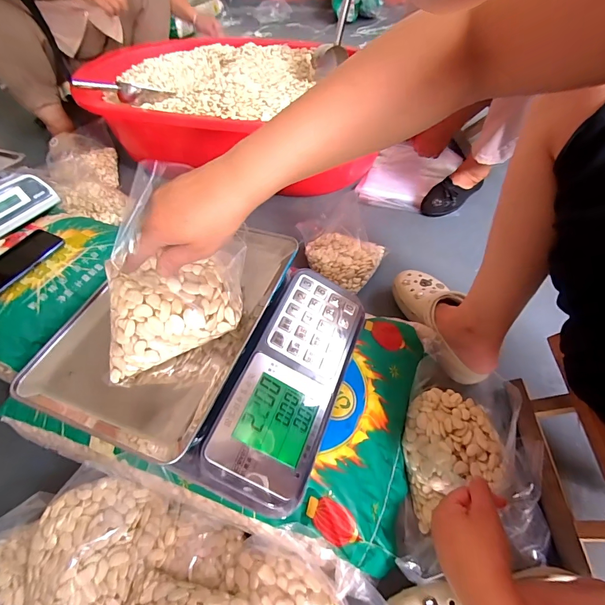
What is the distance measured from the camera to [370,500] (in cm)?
45.5

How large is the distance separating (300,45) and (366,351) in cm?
105.8

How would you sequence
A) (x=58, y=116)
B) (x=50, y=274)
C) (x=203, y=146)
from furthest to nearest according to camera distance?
(x=58, y=116)
(x=203, y=146)
(x=50, y=274)

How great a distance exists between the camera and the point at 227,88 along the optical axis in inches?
34.46

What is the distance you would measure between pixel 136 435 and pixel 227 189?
0.26m

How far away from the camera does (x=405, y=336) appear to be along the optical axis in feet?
1.94

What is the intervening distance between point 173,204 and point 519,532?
611 millimetres

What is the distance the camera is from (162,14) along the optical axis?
4.109 ft

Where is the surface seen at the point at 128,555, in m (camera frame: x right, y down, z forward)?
(-0.222, 0.324, 0.453)

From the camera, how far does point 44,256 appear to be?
26.71 inches

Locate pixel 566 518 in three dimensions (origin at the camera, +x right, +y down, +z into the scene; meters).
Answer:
(0.369, 0.301, 0.494)

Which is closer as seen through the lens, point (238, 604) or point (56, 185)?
point (238, 604)

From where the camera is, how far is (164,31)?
1.27 meters

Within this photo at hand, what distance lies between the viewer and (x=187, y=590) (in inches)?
16.41

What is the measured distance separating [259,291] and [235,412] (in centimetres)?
17.2

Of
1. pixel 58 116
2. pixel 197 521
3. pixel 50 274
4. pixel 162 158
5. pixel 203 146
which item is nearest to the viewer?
pixel 197 521

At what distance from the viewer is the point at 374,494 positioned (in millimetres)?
459

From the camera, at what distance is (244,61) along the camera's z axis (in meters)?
1.01

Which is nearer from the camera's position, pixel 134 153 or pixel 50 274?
pixel 50 274

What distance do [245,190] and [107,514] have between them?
1.532ft

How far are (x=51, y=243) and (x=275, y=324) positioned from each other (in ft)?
1.76

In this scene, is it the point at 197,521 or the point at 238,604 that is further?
the point at 197,521

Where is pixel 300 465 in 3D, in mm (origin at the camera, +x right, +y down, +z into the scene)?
(-3, 187, 407)
